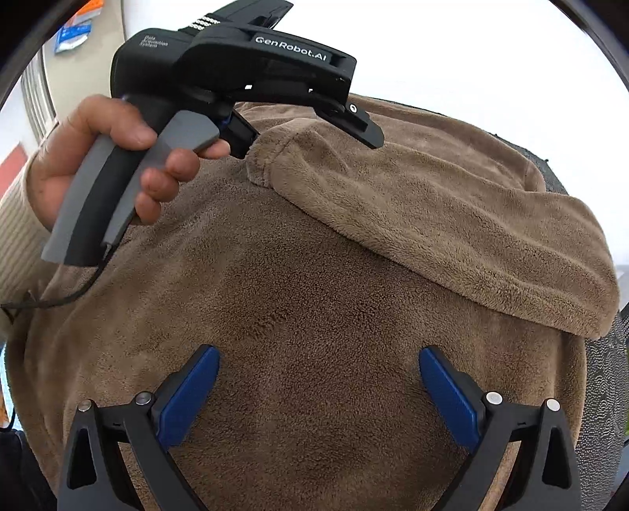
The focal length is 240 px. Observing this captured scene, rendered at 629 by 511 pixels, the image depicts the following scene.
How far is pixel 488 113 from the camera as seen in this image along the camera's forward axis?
366 millimetres

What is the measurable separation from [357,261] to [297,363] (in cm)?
7.0

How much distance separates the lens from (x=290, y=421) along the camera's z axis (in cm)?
9.5

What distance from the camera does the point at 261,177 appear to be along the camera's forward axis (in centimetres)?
18.5

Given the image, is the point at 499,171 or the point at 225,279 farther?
the point at 499,171

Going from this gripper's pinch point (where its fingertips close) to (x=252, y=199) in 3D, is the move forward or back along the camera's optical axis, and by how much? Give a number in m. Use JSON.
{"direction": "forward", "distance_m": 0.057}

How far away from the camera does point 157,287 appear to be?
14.0 cm

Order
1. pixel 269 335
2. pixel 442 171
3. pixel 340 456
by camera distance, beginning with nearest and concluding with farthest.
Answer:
pixel 340 456 < pixel 269 335 < pixel 442 171

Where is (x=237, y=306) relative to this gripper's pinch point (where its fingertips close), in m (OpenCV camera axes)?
(-0.049, -0.016, 0.002)

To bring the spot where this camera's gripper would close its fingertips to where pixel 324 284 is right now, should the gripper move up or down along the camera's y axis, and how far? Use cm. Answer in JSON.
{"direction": "up", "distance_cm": 2.8}

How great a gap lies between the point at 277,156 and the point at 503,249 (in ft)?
0.602

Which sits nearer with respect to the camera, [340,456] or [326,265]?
[340,456]

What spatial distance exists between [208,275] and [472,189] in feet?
0.744

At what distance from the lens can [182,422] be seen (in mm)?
63

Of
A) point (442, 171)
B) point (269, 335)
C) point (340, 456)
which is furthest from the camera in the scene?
point (442, 171)

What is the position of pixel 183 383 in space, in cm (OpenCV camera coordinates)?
(-5.1, 4.2, 7.1)

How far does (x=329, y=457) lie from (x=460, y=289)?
4.60 inches

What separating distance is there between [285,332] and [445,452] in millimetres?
105

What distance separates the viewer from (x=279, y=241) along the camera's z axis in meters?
0.158

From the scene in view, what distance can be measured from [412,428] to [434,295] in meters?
0.077

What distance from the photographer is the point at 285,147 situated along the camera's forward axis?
0.561ft

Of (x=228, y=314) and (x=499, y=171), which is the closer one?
(x=228, y=314)

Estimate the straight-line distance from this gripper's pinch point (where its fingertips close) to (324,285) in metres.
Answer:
0.029

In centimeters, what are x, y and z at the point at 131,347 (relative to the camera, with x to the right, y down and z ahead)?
(-12.2, 5.0, 11.4)

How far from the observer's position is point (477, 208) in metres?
0.158

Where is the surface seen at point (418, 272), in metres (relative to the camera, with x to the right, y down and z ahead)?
(0.059, 0.001, 0.139)

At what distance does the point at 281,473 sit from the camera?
79 mm
